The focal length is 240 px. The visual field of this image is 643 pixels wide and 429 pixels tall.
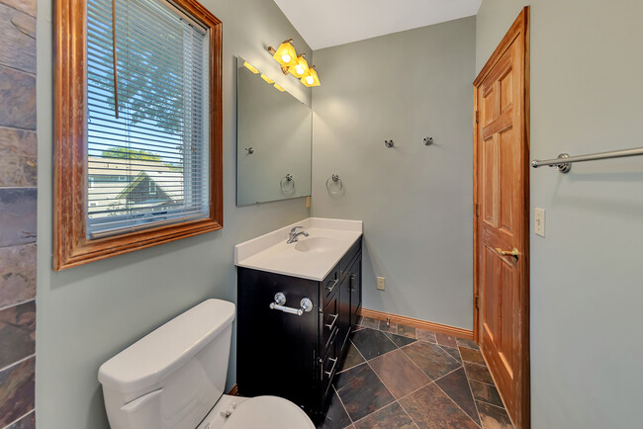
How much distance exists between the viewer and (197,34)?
3.86 feet

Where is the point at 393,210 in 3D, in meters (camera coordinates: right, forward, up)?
(0.66, 2.18, 0.04)

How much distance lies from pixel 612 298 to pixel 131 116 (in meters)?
1.67

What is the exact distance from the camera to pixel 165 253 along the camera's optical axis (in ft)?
3.37

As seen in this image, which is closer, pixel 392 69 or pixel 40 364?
pixel 40 364

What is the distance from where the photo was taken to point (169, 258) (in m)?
1.04

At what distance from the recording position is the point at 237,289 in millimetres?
1436

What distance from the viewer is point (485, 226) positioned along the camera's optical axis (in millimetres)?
1717

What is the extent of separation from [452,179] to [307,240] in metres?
1.32

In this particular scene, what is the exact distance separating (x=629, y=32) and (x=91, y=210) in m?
1.65

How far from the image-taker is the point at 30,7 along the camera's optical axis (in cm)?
64

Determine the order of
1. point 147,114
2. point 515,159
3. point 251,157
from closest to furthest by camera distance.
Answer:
point 147,114 < point 515,159 < point 251,157

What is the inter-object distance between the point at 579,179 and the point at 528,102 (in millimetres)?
505

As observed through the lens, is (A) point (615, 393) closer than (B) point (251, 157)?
Yes

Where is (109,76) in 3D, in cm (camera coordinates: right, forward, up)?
(-74, 82, 48)

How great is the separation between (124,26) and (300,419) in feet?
5.32

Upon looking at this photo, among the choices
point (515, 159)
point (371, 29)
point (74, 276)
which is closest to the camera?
point (74, 276)

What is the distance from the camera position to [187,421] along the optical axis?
0.89 metres

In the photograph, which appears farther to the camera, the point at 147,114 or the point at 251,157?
the point at 251,157

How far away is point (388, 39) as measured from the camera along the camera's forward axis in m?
2.10

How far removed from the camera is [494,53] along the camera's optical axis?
1441 millimetres

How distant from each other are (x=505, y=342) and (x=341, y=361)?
104 cm

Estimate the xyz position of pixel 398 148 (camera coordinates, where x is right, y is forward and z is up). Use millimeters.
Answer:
(686, 2115, 589)
